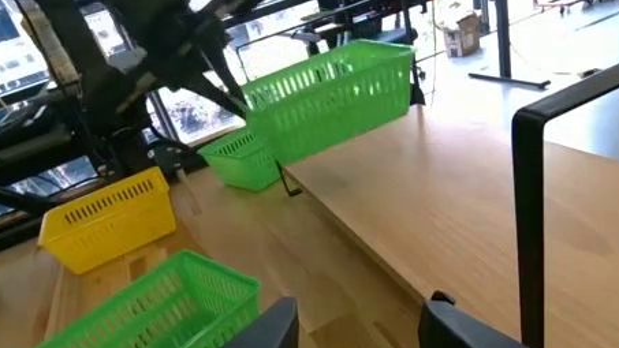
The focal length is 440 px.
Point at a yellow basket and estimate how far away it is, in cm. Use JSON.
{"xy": [115, 219], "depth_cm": 50.7}
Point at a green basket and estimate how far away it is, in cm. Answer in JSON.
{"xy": [137, 344], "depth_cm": 35.3}
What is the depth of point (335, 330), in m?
0.328
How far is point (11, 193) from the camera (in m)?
0.644
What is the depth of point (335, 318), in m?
0.340
